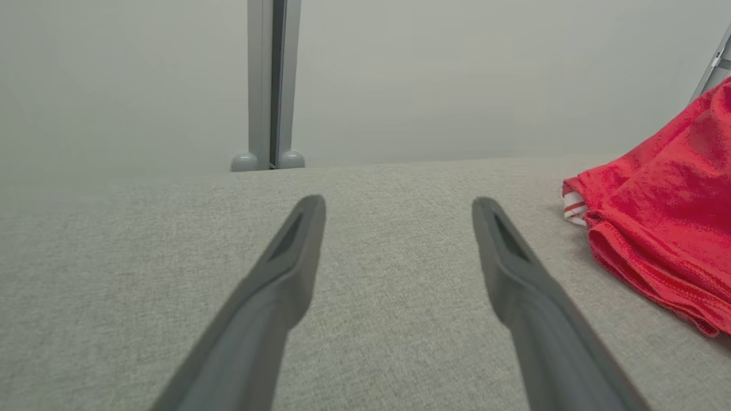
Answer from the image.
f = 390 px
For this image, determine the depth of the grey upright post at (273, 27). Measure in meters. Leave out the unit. 0.537
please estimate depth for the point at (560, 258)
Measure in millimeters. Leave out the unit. 265
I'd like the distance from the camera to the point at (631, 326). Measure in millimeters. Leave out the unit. 219
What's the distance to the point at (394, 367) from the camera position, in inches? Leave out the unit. 7.3
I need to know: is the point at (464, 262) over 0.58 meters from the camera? No.
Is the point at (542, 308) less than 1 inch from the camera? No.
